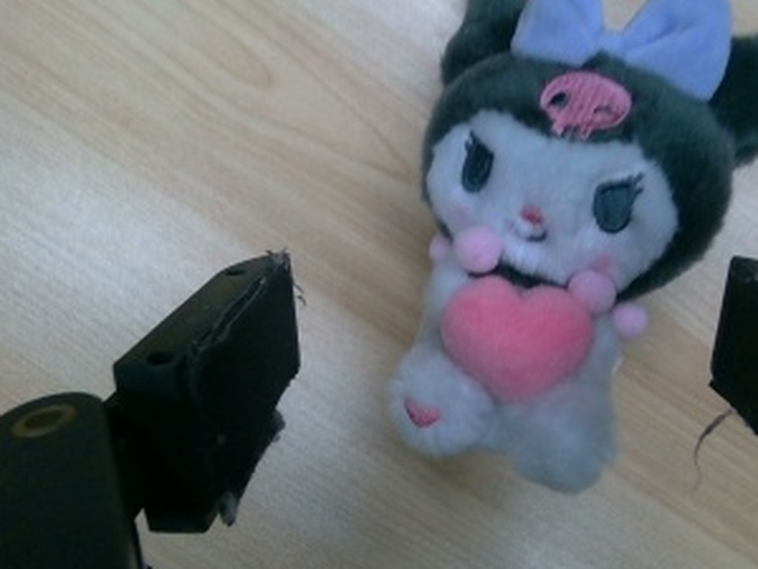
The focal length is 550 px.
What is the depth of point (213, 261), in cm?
15.6
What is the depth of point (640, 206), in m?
0.112
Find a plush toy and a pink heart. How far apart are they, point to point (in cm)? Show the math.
Plush toy: at (600, 122), depth ≈ 11.4 cm
Pink heart: at (516, 335), depth ≈ 11.1 cm
Gap in the image plane ≈ 4.7 cm
Depth gap = 11.4 - 11.1 = 0.3 cm
Total distance = sqrt(gap in the image plane^2 + depth gap^2) = sqrt(4.7^2 + 0.3^2) = 4.7 cm
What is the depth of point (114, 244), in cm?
15.5
